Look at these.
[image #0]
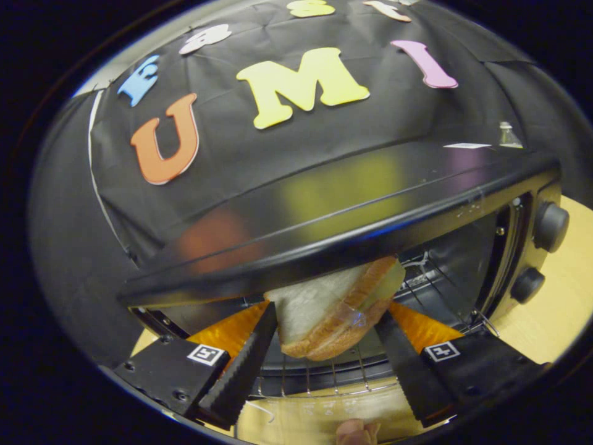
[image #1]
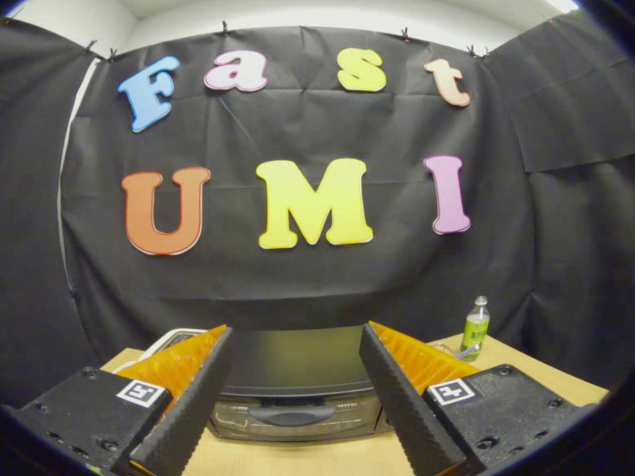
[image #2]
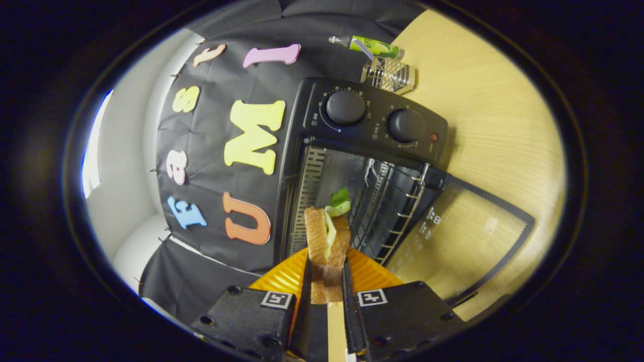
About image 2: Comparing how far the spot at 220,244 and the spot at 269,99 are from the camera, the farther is the spot at 220,244.
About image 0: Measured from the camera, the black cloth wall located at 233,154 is 47.5 centimetres away.
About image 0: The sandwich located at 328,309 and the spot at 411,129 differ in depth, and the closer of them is the sandwich located at 328,309.
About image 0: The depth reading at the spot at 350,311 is 10.7 centimetres.
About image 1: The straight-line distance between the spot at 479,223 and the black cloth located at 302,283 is 61.3 centimetres.
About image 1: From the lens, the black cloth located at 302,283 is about 70.0 centimetres away.
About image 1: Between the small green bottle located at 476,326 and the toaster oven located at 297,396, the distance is 43.5 centimetres.
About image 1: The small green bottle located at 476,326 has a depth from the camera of 48.5 centimetres.
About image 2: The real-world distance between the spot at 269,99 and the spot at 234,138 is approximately 24.8 centimetres.
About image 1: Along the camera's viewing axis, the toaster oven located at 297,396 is 26.5 centimetres out.
